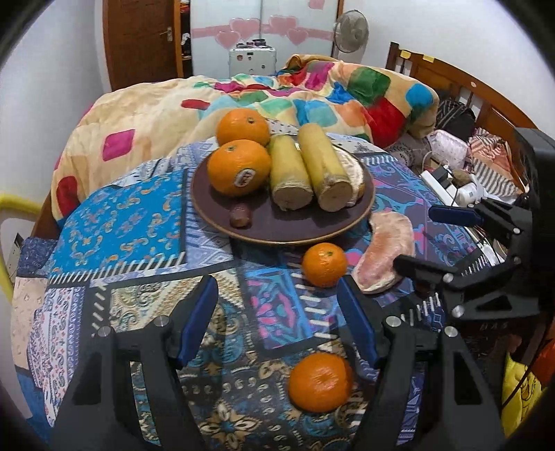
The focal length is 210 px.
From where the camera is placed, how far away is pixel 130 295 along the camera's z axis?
0.139 metres

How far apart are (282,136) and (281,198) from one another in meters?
0.102

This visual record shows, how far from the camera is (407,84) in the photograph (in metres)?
0.455

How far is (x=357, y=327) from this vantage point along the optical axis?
76 millimetres

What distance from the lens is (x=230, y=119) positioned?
0.219 meters

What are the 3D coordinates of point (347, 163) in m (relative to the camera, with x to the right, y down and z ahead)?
(0.074, -0.065, 0.216)

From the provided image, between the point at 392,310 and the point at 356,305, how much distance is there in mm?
86

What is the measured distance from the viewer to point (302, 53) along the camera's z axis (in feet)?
5.129

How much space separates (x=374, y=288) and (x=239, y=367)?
0.110 m

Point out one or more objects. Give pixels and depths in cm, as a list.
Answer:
- patchwork-cloth worktop (139,278): 15.1 cm
- small dark-brown chestnut-like fruit (240,216): 17.2 cm
- small round orange mandarin (320,382): 8.4 cm
- round dark-brown ceramic plate (278,226): 18.5 cm

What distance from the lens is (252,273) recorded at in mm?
161

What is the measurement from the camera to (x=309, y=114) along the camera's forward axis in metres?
0.510

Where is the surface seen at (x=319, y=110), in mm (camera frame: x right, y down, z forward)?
(114, -310, 517)

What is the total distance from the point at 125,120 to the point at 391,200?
62.8 centimetres

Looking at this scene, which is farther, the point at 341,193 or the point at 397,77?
the point at 397,77

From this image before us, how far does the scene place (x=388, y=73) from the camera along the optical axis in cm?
49.3

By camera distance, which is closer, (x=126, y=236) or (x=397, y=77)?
(x=126, y=236)

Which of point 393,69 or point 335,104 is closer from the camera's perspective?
point 335,104
